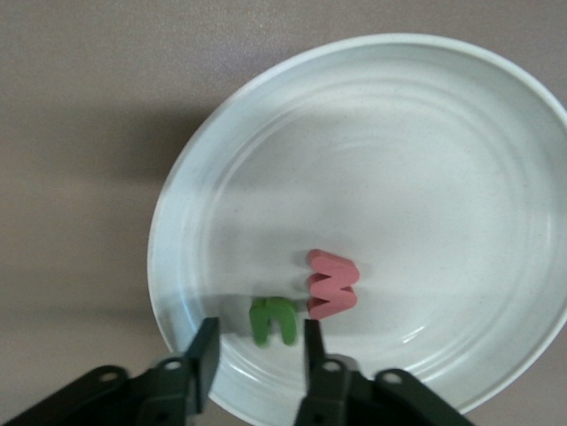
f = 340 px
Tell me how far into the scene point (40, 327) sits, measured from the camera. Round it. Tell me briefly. Around 18 cm.
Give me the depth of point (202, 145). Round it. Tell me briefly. Close to 13 cm.
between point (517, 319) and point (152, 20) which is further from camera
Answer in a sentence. Point (517, 319) sits farther back.
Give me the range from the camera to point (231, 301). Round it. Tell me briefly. 17 cm or so.
